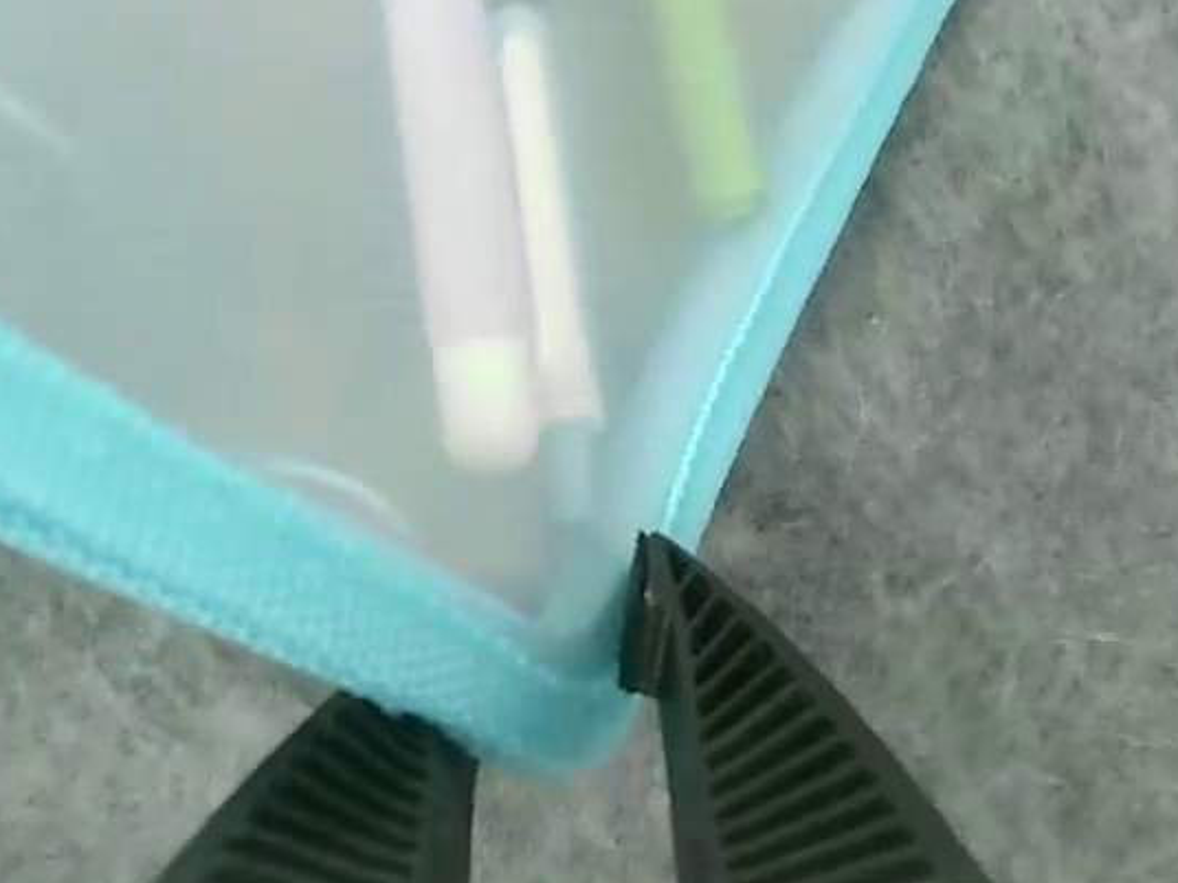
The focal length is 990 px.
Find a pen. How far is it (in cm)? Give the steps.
Location: (460, 183)
Endpoints: (406, 202), (515, 184)
Size in pixels = √((515 - 406)² + (202 - 184)²) = 110 px
Actual size ≈ 1.7 cm
Depth = focal length × actual size / size in pixels = 990 × 1.7 / 110 = 15.3 cm
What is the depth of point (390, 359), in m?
0.152
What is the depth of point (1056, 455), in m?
0.192
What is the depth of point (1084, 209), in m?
0.192
